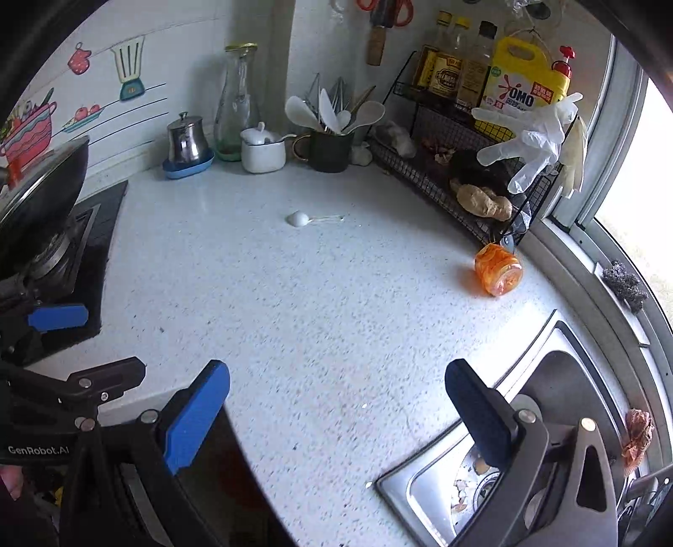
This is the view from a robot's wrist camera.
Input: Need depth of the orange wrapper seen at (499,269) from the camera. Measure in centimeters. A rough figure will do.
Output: 29 cm.
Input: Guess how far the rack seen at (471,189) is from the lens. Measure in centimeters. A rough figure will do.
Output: 33 cm.
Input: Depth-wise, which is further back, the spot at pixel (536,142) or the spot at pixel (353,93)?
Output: The spot at pixel (353,93).
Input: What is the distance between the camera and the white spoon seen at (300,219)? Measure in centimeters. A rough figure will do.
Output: 35 cm.
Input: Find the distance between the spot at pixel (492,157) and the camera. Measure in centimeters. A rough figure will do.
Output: 26 cm.
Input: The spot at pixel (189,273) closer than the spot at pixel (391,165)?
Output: Yes.
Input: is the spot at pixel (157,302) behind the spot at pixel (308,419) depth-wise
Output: Yes.
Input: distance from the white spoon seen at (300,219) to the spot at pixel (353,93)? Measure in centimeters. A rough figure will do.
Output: 33 cm.
